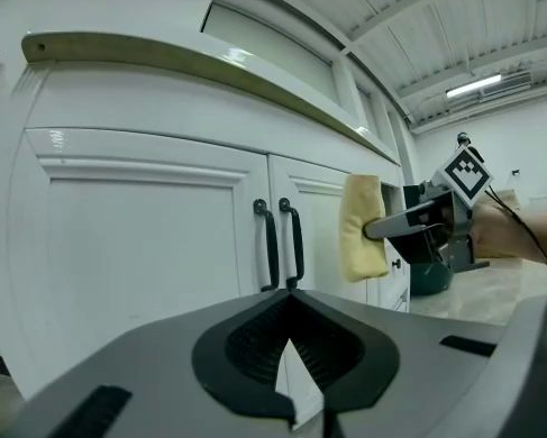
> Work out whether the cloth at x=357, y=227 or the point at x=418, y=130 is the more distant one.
The point at x=418, y=130.
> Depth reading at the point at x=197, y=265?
16.4 cm.
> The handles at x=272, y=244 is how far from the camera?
19.7 cm.
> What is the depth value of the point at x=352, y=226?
21.6 cm.
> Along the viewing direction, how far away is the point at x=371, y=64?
179.1 cm.
